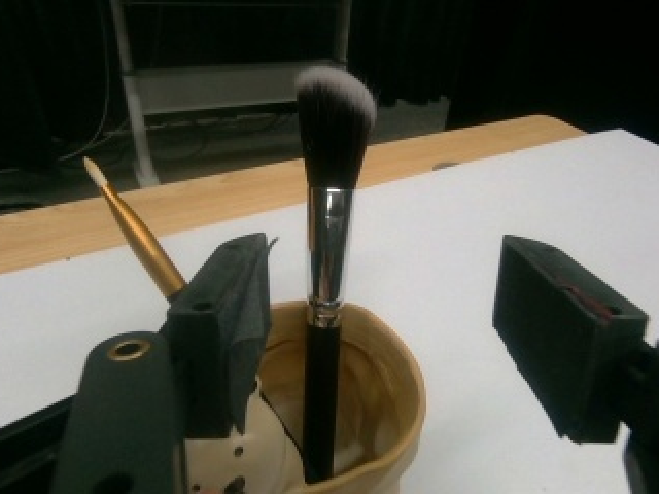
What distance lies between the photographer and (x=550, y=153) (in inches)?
18.09

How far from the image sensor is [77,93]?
142.8cm

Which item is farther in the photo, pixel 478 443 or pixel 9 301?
pixel 9 301

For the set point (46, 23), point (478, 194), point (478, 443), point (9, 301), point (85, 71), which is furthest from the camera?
point (85, 71)

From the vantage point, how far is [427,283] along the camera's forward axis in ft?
0.935

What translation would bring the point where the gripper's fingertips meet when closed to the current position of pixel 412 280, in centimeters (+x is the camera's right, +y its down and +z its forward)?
(4.0, 1.5, 17.3)

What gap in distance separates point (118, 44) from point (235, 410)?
1.496 meters

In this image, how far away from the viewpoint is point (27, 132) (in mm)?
1297

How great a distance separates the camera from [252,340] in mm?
83

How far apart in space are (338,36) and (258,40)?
0.279m

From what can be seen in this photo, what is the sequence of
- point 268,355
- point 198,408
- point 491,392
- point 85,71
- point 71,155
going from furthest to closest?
point 71,155 → point 85,71 → point 491,392 → point 268,355 → point 198,408

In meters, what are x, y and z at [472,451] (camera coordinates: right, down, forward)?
(0.064, 0.092, 0.197)

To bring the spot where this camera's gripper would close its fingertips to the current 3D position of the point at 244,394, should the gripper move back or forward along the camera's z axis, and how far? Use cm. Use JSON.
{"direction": "back", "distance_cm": 3.2}

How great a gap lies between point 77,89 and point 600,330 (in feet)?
5.498

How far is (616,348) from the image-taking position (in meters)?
0.068

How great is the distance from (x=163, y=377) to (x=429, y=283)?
0.243m

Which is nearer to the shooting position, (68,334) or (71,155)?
(68,334)

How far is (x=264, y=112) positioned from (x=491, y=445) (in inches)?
77.86

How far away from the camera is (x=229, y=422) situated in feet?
0.240

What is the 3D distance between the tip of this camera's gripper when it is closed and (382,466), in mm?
51

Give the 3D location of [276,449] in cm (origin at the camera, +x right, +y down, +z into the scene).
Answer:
(-1.2, 4.5, 9.8)

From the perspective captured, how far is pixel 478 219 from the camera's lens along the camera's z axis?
347mm

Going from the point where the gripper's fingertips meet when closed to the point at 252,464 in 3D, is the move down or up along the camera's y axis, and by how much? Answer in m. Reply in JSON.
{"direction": "down", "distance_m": 0.038}

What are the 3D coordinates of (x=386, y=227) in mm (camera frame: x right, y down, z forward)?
(42, -14, 329)

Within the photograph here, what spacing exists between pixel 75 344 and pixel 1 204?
1.572m

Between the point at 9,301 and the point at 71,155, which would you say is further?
the point at 71,155

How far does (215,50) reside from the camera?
1480mm
